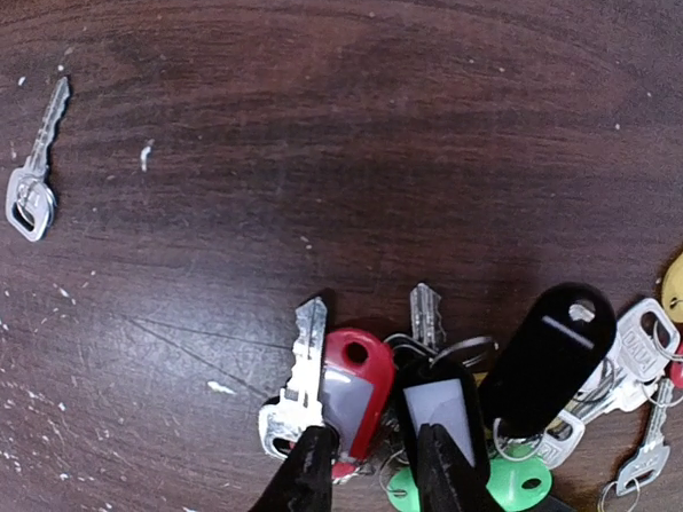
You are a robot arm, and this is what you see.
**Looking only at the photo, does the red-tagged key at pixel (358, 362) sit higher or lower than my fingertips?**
Higher

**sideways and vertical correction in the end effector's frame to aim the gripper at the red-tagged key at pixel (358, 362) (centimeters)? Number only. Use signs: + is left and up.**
(0.4, 2.1)

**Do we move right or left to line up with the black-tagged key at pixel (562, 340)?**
right

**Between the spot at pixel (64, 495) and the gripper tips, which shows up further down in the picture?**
The spot at pixel (64, 495)

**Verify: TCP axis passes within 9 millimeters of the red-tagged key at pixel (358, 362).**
No

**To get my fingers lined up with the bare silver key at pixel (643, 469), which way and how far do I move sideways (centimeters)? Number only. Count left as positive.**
-10.3

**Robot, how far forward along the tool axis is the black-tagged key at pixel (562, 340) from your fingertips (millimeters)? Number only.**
6

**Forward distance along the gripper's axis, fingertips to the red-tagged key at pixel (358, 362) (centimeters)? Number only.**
1.0

